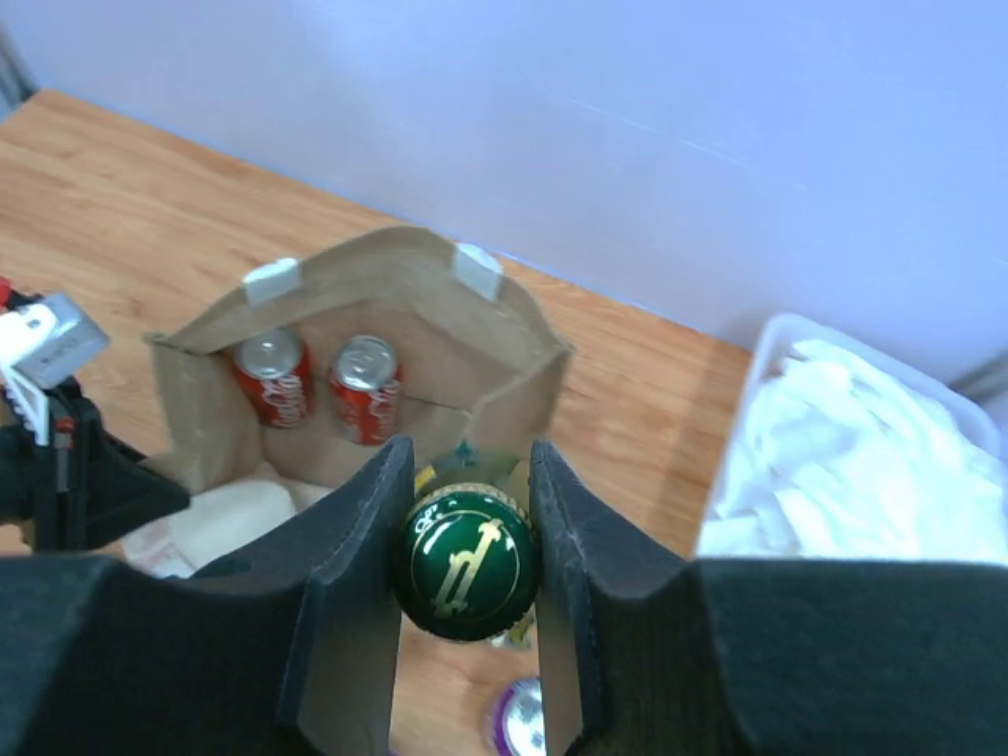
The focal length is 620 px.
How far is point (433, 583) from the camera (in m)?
0.081
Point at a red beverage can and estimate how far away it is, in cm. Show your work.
Position in the image: (366, 377)
Edges: (333, 390), (399, 390)
Span in the image = 399 - 333 = 66 px
True span ~ 5.7 cm
Depth = focal length * true span / span in the image = 620 * 5.7 / 66 = 53.5 cm
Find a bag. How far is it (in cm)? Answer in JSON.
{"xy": [484, 361], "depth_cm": 52.9}
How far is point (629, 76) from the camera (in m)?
0.519
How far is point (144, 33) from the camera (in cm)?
65.6
